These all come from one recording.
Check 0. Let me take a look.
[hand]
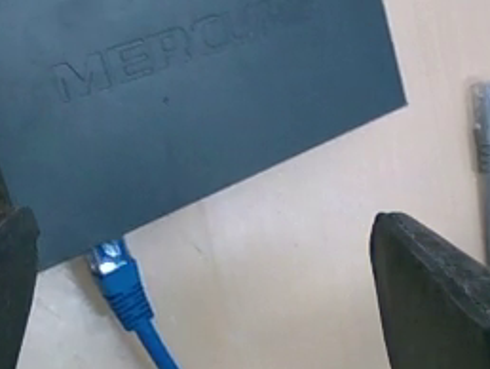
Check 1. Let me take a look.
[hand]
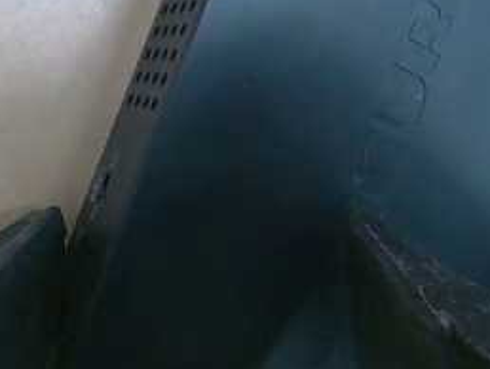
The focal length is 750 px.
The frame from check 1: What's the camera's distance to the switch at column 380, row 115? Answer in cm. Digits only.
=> 15.0
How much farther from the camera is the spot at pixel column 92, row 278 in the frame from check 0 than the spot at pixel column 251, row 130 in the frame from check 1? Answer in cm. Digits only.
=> 10.7
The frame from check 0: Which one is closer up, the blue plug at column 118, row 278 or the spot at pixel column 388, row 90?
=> blue plug at column 118, row 278
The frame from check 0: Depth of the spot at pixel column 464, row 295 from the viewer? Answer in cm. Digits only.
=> 9.9
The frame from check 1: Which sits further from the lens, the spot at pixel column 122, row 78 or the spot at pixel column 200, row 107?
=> spot at pixel column 122, row 78
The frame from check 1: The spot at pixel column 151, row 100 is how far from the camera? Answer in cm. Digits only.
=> 13.7
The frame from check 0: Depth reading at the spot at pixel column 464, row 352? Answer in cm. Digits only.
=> 9.7
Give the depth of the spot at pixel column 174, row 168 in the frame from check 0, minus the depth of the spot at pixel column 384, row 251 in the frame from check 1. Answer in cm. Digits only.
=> 11.6
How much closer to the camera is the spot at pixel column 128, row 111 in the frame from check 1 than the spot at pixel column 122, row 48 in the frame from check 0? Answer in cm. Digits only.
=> 7.8
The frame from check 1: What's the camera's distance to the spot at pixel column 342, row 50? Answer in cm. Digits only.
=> 14.4
